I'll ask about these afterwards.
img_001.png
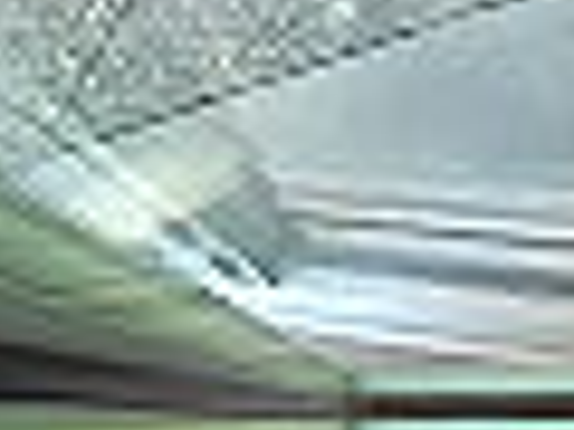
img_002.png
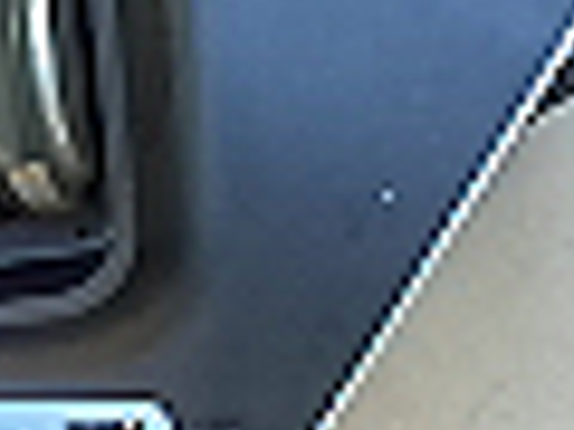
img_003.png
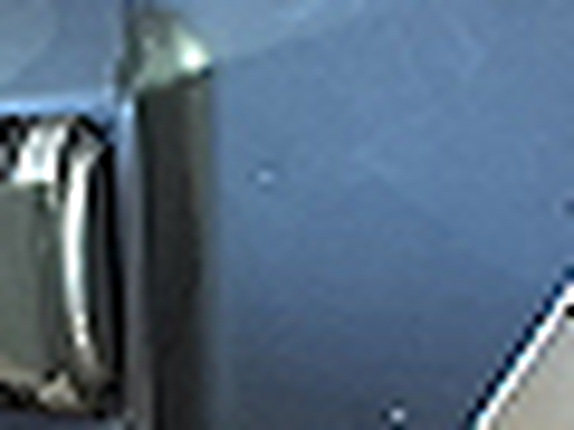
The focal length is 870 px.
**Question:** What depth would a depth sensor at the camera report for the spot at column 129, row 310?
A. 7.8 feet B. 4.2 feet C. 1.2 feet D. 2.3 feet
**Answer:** C

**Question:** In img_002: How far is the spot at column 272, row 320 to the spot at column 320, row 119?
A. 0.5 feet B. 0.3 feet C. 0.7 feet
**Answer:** B

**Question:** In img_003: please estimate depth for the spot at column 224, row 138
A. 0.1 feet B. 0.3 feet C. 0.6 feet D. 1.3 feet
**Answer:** D

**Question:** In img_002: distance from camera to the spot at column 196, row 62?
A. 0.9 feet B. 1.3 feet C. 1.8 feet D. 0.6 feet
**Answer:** B

